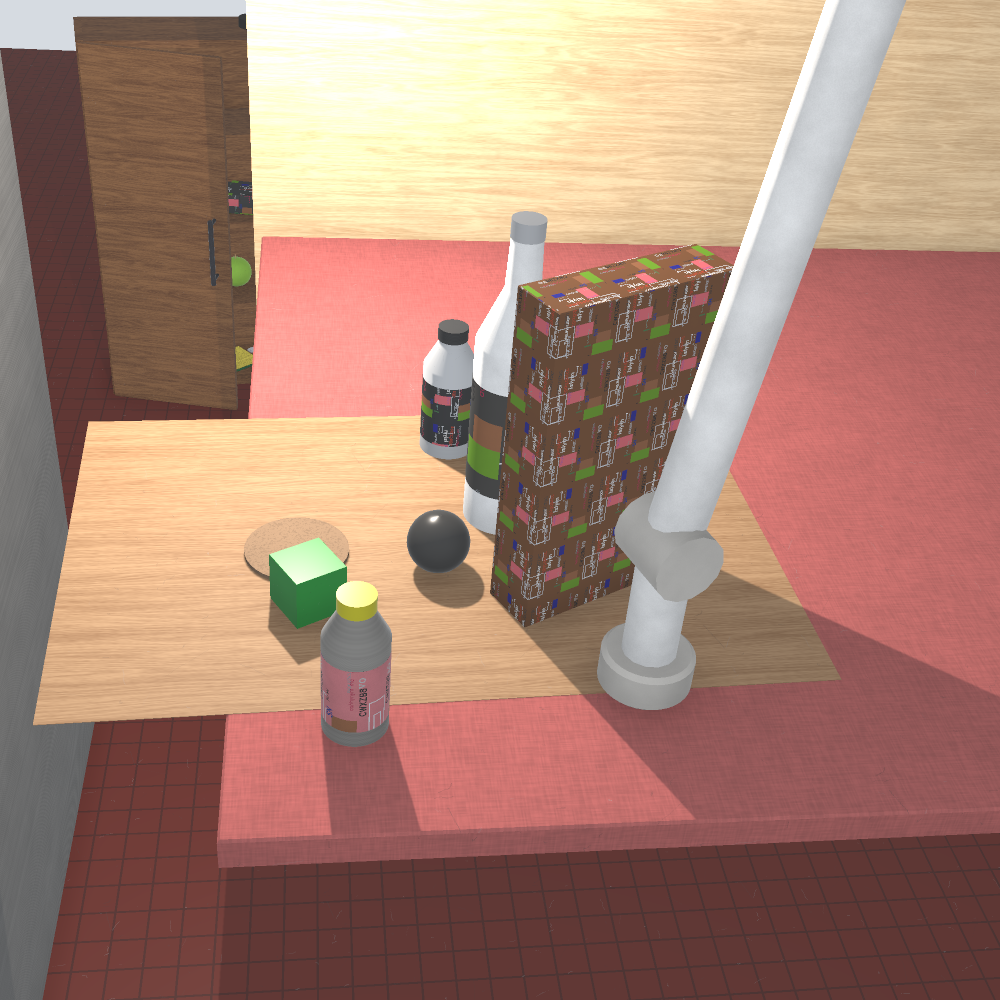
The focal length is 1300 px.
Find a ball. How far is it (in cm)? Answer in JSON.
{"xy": [438, 541], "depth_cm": 113.3}
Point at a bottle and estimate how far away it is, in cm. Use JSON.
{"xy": [447, 392], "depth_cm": 127.9}
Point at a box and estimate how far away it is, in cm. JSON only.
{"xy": [593, 418], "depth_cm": 102.7}
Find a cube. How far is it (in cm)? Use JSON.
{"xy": [306, 581], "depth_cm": 107.1}
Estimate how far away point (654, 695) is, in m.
1.031
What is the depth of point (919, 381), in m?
1.539
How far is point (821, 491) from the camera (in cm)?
132.8
